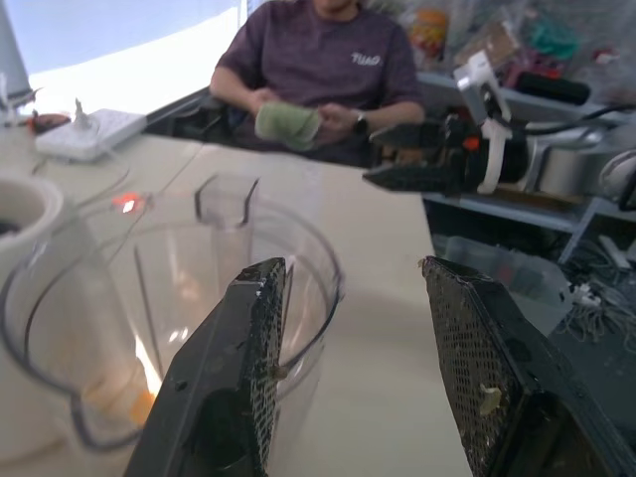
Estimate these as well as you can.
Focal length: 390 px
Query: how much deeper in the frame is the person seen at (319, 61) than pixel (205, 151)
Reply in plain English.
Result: Something like 12.2 inches.
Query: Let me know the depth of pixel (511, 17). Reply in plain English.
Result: Roughly 55.0 inches.
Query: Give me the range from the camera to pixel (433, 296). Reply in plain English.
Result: The depth is 3.9 inches.
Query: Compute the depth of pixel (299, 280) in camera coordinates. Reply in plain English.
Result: About 8.3 inches from the camera.
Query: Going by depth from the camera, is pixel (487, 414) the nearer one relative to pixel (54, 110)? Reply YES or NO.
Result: YES
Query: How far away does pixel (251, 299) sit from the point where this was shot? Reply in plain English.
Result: The camera is 2.9 inches from pixel (251, 299).
